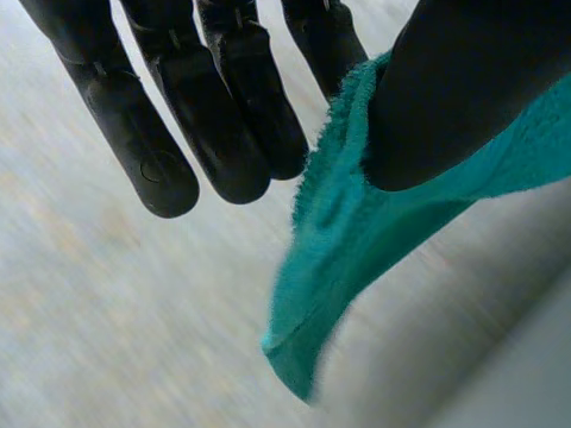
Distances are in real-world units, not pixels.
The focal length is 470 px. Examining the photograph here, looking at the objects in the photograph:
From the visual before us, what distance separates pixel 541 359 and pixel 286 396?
0.866ft

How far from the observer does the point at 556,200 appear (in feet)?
1.907

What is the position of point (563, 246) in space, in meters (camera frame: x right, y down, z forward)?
(0.344, 0.041, 0.569)

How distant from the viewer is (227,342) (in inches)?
20.63

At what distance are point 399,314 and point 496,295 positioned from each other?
0.122m

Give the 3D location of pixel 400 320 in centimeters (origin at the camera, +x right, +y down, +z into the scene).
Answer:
(13.3, 12.3, 53.9)

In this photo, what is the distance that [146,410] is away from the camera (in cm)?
50.5

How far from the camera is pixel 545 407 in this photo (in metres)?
0.379

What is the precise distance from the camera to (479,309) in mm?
547

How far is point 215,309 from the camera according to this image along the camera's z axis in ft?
1.743

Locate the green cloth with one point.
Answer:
(340, 264)

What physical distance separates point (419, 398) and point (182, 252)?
12.41 inches

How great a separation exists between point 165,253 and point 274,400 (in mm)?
204

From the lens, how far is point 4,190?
0.547 m

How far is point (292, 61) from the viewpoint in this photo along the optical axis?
60.4 centimetres
